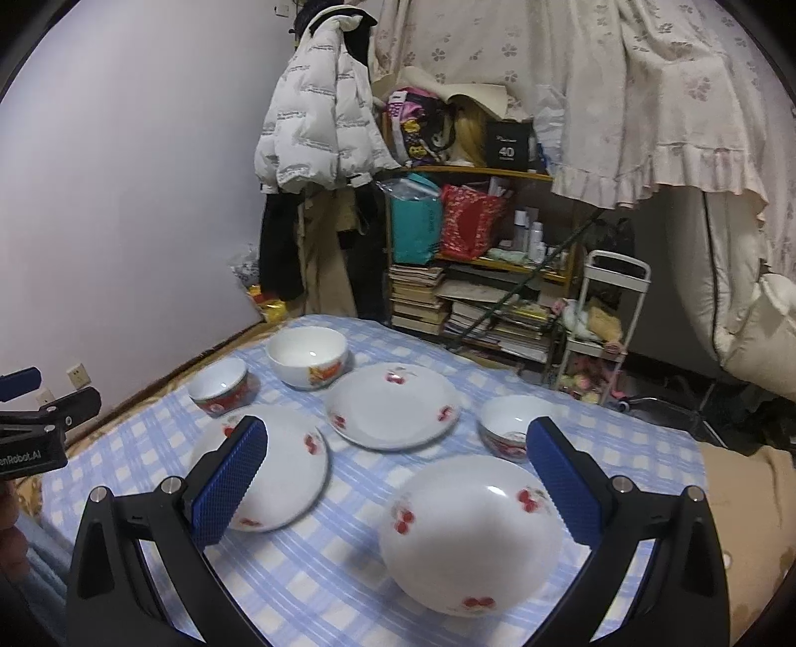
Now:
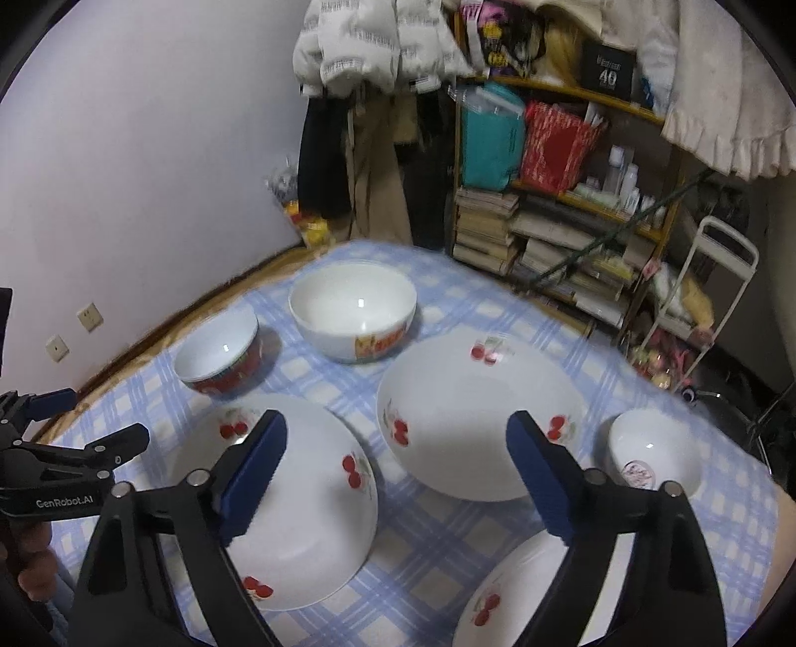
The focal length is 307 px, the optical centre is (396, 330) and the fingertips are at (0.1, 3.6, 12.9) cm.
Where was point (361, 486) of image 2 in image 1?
[317, 451]
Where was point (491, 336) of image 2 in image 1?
[398, 365]
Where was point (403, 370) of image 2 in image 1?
[339, 388]
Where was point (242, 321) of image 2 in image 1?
[234, 366]
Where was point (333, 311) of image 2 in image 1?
[295, 357]
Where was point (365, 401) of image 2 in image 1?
[317, 409]
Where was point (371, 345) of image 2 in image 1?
[319, 374]
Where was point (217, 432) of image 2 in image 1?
[222, 431]
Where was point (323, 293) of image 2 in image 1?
[287, 348]
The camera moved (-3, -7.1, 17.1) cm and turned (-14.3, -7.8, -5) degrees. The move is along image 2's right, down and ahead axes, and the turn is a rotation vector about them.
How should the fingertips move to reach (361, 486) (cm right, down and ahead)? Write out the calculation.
Match in image 1: (317, 451)
Lens distortion: large, but it has little effect on this depth
Without the rotation = (317, 451) rotated by (14.3, 7.8, 5) degrees = (358, 362)
Parallax in y = 362 - 486 = -124 px
Pixels from centre = 362 - 330 = 32 px
Depth = (focal length * move down - pixels from centre * move ahead) / parallax = (307 * (-7.1) - 32 * 17.1) / (-124) = (-2179.7 - 547.2) / (-124) = -2726.9 / (-124) = 22.0 cm
Right of the camera ~ -2.8 cm
Down from the camera ~ 12.4 cm
Offset = (right, down, depth) - fingertips = (-2.8, 12.4, 22.0) - (0.1, 3.6, 12.9) = (-2.9, 8.8, 9.1) cm
Would closing now pinch that exact spot? no
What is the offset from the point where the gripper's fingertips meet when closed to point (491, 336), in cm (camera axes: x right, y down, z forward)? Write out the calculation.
Match in image 1: (398, 365)
Lens distortion: too large to triangulate
Estimated depth ~ 32.2 cm
Right of the camera ~ 10.2 cm
Down from the camera ~ 0.6 cm
Offset = (right, down, depth) - fingertips = (10.2, 0.6, 32.2) - (0.1, 3.6, 12.9) = (10.1, -3.0, 19.3) cm
Would closing now pinch that exact spot? no
